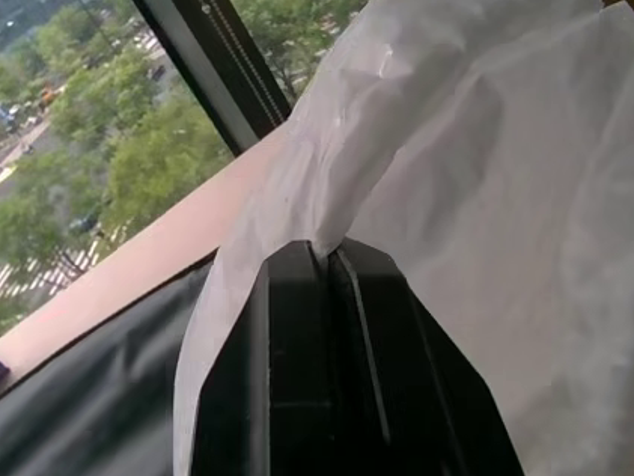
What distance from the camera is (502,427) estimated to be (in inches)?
2.63

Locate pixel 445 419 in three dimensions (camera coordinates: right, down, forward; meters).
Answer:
(0.013, 0.019, 0.064)

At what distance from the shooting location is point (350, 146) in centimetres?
9.7

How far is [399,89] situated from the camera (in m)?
0.100

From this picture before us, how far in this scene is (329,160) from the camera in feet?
0.323

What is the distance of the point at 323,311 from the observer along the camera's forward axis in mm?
76

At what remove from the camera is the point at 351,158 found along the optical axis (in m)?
0.096

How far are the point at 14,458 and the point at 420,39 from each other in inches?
13.19

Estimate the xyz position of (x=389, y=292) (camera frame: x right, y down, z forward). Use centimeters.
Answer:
(0.9, 0.7, 7.7)

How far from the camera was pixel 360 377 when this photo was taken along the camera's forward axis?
0.070m

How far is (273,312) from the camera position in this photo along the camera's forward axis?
2.88 inches

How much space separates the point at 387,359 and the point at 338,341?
1.1 cm

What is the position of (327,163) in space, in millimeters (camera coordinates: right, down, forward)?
(2, -12, 99)

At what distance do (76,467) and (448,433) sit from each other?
0.976 feet

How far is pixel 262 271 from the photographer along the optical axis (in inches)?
3.25
